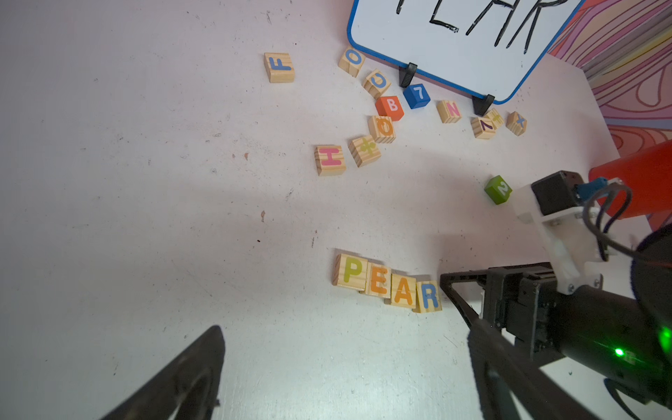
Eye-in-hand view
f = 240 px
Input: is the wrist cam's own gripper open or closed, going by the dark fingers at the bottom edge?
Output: It's open, with a wide gap between the two fingers.
Input: What's the horizontal offset of the blue cube at (416,95) from the tool tip in this view? Roughly is fine.
Output: 118 millimeters right.
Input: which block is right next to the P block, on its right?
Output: The block with the orange E is right next to the P block.
Input: Quick check: the green cube at (498,188) or the letter blocks at (386,283), which is closer to the claw?
Output: The letter blocks.
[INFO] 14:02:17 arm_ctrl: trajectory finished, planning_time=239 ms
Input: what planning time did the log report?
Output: The log reported a planning time of 239 ms.
Input: After going 200 millimeters forward, am I still short of the blue cube at (416,95)? Reply YES or NO.
Output: YES.
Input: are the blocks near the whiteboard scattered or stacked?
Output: Scattered loosely on the table
